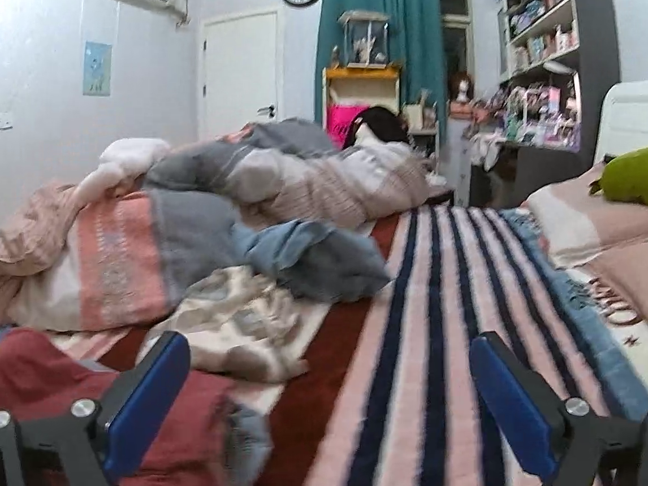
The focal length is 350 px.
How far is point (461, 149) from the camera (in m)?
2.86
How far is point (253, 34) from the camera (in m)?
2.93
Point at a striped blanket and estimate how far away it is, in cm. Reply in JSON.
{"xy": [391, 482], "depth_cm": 27.3}
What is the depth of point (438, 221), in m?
1.18
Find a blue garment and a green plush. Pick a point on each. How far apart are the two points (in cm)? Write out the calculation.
Blue garment: pixel (319, 260), depth ≈ 63.0 cm
Green plush: pixel (623, 183), depth ≈ 73.2 cm
Gap in the image plane ≈ 89.3 cm
Depth gap = 73.2 - 63.0 = 10.2 cm
Total distance = sqrt(gap in the image plane^2 + depth gap^2) = sqrt(89.3^2 + 10.2^2) = 89.9 cm
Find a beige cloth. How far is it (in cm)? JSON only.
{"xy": [237, 321], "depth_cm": 46.5}
